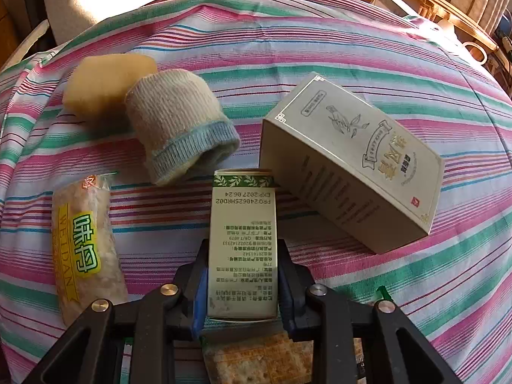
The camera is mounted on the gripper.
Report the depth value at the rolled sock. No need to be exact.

Close to 12cm.

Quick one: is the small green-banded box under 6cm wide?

Yes.

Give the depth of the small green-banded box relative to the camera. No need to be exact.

I'd estimate 10cm.

